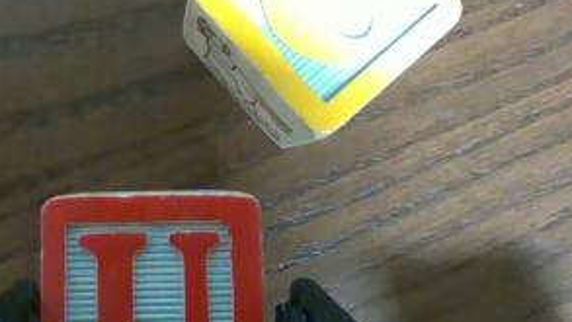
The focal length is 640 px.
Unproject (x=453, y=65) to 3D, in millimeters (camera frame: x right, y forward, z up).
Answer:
(31, 126, 18)

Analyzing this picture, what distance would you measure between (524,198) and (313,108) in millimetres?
56

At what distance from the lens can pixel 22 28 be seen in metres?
0.111

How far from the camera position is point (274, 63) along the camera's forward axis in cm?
8.9

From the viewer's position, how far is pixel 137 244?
0.085m

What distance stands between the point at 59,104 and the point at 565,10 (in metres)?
0.098

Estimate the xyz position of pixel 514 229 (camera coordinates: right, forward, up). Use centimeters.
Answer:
(4.0, 12.7, -1.2)

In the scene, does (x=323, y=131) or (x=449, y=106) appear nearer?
(x=323, y=131)

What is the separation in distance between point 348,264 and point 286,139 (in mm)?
28

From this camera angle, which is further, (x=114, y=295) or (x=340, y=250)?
(x=340, y=250)

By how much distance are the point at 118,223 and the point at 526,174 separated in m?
0.079

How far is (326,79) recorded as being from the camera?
0.091 meters

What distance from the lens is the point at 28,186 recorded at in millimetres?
110

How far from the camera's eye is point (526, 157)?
12.8 centimetres

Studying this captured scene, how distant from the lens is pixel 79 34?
4.44 inches

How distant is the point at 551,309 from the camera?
128mm

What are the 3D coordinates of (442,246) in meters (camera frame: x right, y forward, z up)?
(0.027, 0.125, -0.015)

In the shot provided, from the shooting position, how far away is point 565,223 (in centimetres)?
12.9

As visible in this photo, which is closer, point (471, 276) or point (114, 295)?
point (114, 295)
